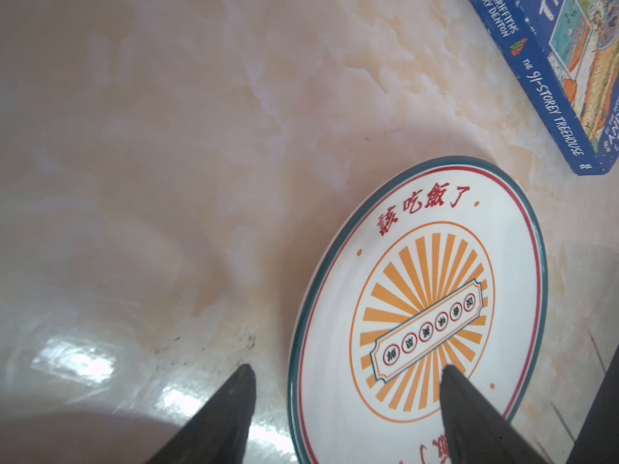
**If the blue book located at (588,52) were pushed to the left in the image, would it end up nearer the photo's centre?**
yes

**The blue book located at (588,52) would vanish from the frame earliest under a pan in which direction, left or right?**
left

**After a vertical flip (top swapped with bottom), which half of the image would the part of the plate located at (426,294) be in, left or right?**
right

**To protect a centred gripper from the plate located at (426,294), on which side should a bumper pad go, left or right?**
right

